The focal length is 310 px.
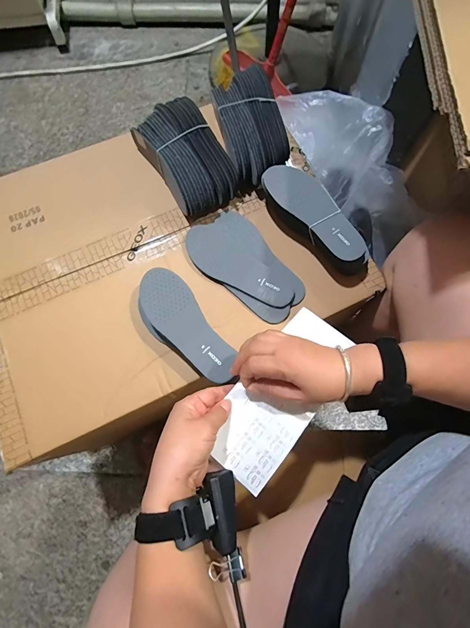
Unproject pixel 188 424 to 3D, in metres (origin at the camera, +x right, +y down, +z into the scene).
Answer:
(-0.045, 0.108, 0.306)

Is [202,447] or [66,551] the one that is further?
[66,551]

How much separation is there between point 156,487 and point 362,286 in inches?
15.66

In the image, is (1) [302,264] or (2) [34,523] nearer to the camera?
(1) [302,264]

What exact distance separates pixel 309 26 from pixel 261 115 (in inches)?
45.98

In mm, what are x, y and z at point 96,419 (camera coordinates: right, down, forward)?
(-192, 147, 436)

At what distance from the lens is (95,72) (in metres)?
1.16

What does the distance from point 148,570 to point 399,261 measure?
0.46 metres

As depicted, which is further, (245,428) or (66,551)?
(66,551)

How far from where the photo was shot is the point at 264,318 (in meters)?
0.47

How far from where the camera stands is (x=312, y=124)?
79.0 cm

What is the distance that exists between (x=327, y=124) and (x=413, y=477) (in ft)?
2.57

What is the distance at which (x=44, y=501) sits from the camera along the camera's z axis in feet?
2.30

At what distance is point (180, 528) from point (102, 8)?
1.73 m

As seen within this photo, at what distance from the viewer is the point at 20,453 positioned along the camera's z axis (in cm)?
41.8

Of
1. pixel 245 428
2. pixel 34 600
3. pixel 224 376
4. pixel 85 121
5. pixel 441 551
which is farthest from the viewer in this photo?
pixel 85 121

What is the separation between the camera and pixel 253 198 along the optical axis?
0.54 metres

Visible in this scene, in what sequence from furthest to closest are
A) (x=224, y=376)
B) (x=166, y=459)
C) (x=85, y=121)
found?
(x=85, y=121)
(x=224, y=376)
(x=166, y=459)

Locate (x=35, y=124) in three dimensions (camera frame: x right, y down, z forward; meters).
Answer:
(-0.675, -0.640, 1.071)

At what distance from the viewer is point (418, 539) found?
0.21 meters

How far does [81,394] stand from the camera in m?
0.45

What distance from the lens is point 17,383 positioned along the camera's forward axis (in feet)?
1.47

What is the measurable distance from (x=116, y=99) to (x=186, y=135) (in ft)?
2.80
